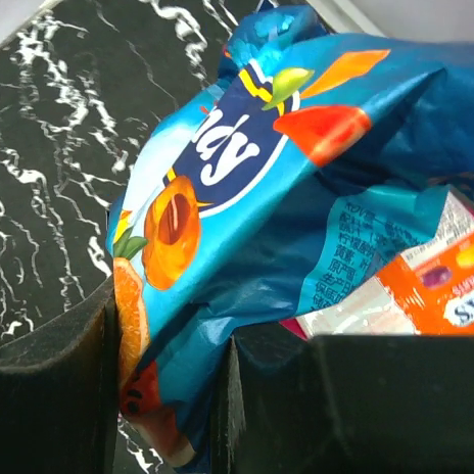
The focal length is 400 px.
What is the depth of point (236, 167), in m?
0.090
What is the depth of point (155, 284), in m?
0.093
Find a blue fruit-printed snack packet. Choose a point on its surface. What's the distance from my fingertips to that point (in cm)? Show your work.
Where the fingertips would meet: pixel (169, 278), depth ≈ 14.9 cm
Blue fruit-printed snack packet: pixel (307, 167), depth ≈ 7.9 cm
Ahead = object depth − fingertip depth = 7.9 − 14.9 = -7.0 cm
Right of the fingertips ≈ 3.1 cm
Down from the fingertips ≈ -3.0 cm
Straight-line distance = √(ahead² + right² + down²) = √((-7.0)² + 3.1² + (-3.0)²) = 8.2 cm
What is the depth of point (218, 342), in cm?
7.9
